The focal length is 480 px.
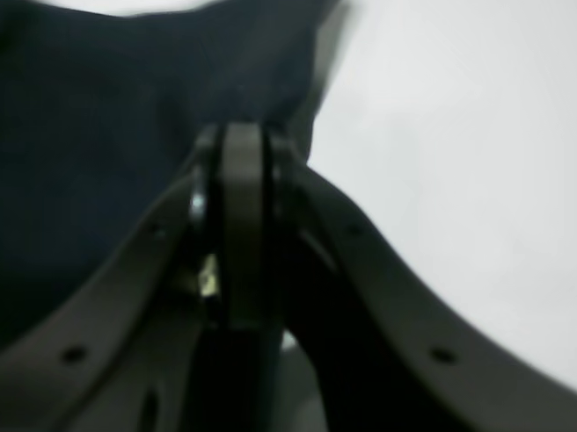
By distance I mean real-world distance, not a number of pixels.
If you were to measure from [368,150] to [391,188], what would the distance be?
20mm

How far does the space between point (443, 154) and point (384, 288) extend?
0.163 m

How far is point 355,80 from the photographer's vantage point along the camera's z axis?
21.2cm

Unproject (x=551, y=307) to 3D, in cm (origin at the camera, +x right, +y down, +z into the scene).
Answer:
(11.9, 4.1, 23.4)

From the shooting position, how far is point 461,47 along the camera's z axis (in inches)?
8.49

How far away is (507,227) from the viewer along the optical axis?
0.746ft

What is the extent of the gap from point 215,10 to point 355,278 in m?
0.160

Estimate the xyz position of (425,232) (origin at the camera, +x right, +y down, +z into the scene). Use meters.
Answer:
(0.061, 0.007, 0.223)

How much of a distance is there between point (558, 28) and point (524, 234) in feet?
0.309

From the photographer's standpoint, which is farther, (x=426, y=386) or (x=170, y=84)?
(x=170, y=84)

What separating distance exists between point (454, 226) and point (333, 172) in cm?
6.0

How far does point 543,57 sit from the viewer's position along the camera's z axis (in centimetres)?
22.0

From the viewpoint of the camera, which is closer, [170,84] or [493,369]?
[493,369]

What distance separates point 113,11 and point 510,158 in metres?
0.186

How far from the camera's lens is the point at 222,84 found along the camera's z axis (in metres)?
0.191

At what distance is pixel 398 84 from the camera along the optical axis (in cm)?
21.4

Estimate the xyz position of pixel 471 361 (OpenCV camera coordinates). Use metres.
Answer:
(0.021, 0.017, 0.060)

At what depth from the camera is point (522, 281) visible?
23.1 centimetres

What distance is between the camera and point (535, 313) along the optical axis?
0.765 feet

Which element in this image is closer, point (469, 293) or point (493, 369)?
point (493, 369)

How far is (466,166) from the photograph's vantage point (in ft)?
0.728
